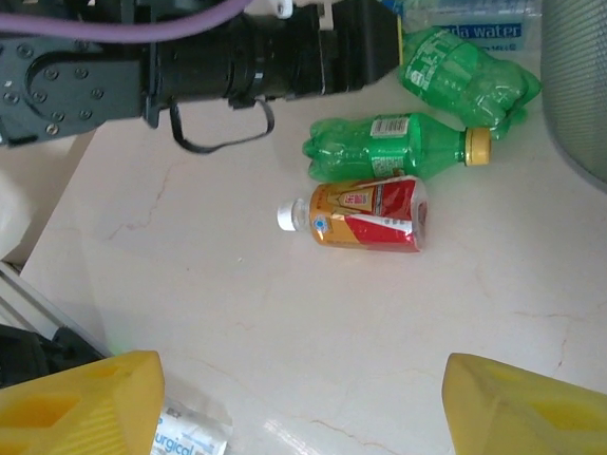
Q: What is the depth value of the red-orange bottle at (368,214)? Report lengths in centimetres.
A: Approximately 33 cm.
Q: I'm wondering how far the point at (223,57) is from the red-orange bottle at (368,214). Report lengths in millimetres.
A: About 161 mm, straight-line.
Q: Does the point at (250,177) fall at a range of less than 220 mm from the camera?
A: no
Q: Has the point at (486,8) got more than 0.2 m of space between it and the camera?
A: yes
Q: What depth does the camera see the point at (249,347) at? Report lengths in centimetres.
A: Around 41 cm.
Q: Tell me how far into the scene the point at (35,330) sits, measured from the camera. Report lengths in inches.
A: About 22 in from the camera.
